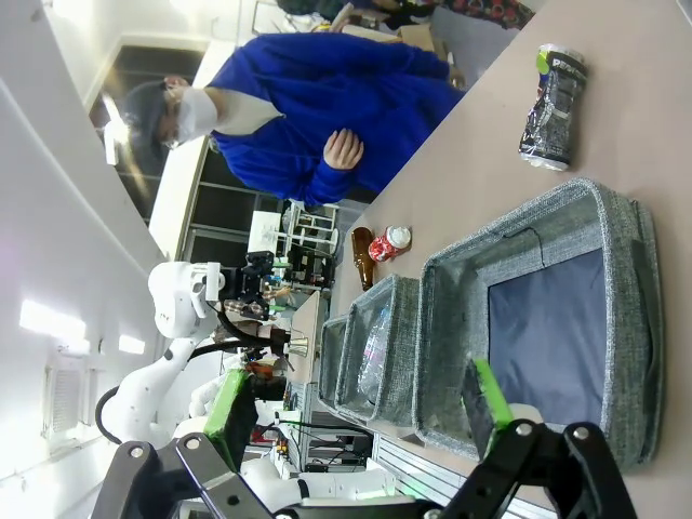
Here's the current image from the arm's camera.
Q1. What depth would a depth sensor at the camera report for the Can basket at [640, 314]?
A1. Approx. 22.7 cm

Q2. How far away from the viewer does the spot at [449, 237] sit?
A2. Approx. 62.1 cm

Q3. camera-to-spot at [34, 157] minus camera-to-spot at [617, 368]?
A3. Approx. 157.2 cm

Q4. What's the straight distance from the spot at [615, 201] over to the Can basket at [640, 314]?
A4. Approx. 8.5 cm

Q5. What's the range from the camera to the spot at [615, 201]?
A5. Approx. 24.1 cm

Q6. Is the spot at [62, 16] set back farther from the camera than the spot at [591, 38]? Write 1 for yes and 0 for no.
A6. 1

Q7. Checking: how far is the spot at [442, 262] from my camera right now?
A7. Approx. 46.7 cm

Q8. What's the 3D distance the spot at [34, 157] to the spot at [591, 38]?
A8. Approx. 263.9 cm

